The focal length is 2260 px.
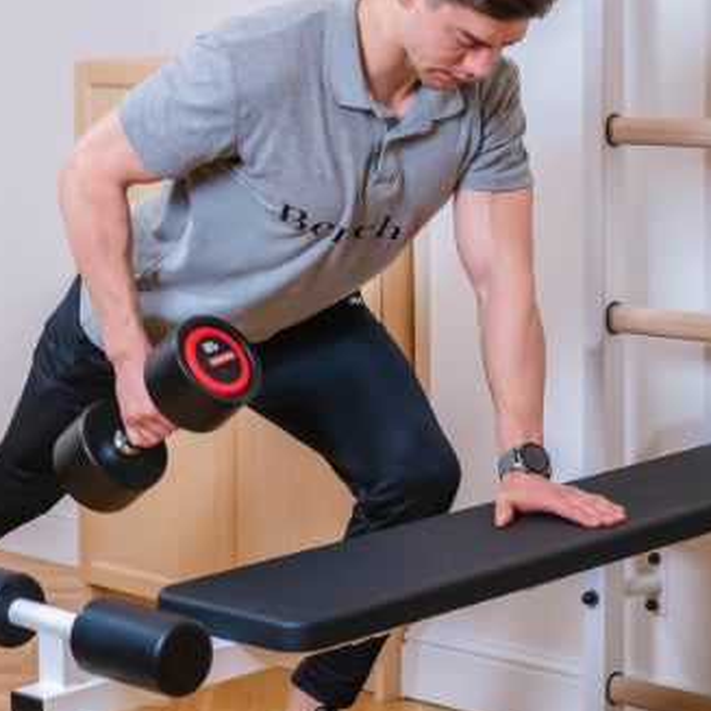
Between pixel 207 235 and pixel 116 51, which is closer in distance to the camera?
pixel 207 235

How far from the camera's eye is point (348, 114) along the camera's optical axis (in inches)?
104

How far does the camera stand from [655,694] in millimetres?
2972

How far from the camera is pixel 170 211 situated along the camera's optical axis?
2.76 metres

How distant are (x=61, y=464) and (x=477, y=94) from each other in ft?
2.19

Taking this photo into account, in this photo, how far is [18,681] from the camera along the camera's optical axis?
11.8 feet

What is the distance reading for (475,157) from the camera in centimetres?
274

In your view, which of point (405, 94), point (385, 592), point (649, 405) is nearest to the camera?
point (385, 592)

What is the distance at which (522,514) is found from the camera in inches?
100

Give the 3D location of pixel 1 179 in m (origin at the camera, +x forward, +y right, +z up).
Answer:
(4.42, -0.68, 0.34)

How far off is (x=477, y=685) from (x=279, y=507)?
1.38ft

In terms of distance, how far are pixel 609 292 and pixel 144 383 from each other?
0.84 m

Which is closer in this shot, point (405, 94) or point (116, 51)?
point (405, 94)

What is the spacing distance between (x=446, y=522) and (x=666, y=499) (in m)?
0.27

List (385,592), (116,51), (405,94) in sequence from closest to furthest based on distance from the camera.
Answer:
(385,592) → (405,94) → (116,51)

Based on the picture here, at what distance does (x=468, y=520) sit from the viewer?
2551 mm

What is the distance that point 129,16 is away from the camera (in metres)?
4.19

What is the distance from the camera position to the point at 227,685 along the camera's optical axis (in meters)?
3.56

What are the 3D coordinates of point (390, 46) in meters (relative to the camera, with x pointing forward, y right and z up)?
(2.58, 0.04, 0.35)

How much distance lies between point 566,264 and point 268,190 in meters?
0.68

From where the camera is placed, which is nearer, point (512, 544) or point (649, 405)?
point (512, 544)

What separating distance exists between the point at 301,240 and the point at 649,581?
763 mm

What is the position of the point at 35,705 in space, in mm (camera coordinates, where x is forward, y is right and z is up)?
(2048, -289, -317)
